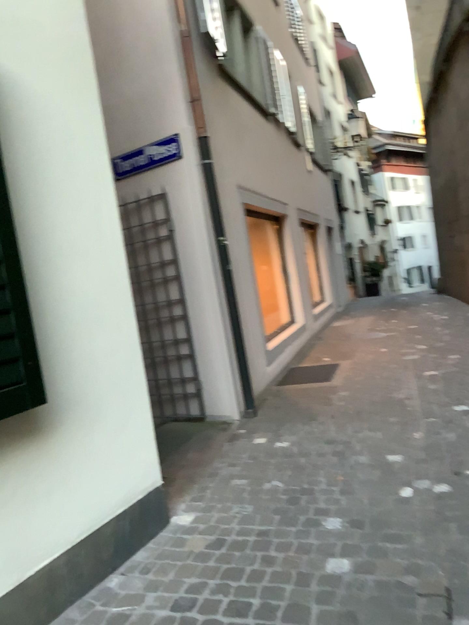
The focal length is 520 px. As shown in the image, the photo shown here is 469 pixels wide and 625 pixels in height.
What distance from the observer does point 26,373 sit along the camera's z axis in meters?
2.03

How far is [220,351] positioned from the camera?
15.2 ft

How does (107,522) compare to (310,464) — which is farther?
(310,464)

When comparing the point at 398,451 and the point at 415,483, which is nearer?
the point at 415,483

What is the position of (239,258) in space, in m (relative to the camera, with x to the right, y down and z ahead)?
(0.05, -0.43, 4.77)

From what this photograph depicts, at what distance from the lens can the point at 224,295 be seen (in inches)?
181

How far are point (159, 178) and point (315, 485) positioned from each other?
3070mm

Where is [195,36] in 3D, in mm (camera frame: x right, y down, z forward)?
(-331, -2346, 4559)

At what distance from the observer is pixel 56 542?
7.21ft

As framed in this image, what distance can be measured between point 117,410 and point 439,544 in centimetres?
163

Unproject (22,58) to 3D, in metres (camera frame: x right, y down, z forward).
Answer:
(-0.93, -1.08, 2.29)

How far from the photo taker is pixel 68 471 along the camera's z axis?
2.29 metres

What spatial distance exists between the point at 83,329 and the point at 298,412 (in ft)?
8.70

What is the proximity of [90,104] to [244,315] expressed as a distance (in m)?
2.57

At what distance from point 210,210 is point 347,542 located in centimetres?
294

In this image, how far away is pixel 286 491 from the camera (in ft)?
10.1

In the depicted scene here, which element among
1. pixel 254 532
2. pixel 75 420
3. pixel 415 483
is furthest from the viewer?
pixel 415 483

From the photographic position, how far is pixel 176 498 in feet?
10.4

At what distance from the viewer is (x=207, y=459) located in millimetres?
3807

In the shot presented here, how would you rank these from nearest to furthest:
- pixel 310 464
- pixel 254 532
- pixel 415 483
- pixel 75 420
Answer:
pixel 75 420 → pixel 254 532 → pixel 415 483 → pixel 310 464

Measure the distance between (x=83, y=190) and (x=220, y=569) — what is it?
1.89 metres

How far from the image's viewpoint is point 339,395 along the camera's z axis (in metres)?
4.91
